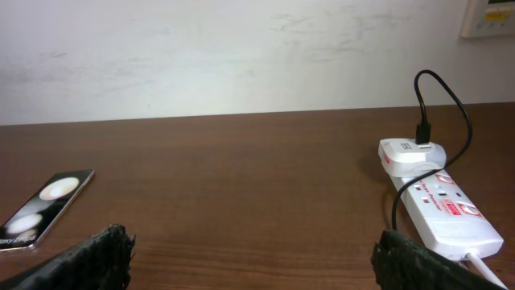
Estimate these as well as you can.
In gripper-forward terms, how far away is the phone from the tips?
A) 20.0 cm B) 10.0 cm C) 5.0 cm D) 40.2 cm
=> A
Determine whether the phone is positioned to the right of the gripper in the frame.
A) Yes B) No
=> B
